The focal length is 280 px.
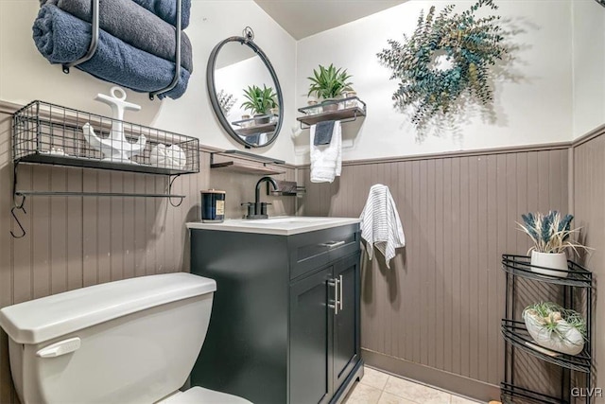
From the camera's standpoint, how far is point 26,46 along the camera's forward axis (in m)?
0.92

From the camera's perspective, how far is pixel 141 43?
1029 millimetres

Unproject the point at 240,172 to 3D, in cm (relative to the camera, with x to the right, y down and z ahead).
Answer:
(-38, -18, 170)

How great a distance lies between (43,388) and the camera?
2.33 feet

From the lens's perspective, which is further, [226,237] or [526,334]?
[526,334]

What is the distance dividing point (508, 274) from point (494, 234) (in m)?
0.23

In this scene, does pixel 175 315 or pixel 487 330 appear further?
pixel 487 330

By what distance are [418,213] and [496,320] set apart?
725mm

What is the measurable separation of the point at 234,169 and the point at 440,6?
5.33ft

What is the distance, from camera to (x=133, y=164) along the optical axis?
100 cm

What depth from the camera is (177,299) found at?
99 centimetres

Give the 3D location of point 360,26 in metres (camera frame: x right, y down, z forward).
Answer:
(0.42, -1.27, 2.01)

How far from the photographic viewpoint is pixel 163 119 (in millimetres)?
1301

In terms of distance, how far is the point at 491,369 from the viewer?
1.58 m

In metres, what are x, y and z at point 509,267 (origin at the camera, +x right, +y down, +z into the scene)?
(1.04, 0.33, 1.38)

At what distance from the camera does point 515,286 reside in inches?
60.4

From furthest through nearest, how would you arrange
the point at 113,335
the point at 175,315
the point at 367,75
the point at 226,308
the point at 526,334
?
the point at 367,75 → the point at 526,334 → the point at 226,308 → the point at 175,315 → the point at 113,335

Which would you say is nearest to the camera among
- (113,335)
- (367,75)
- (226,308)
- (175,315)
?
(113,335)

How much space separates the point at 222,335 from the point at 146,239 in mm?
533

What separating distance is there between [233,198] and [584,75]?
1885 mm

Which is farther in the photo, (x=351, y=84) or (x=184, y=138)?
(x=351, y=84)

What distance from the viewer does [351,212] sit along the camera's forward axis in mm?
2010

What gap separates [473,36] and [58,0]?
1.90m
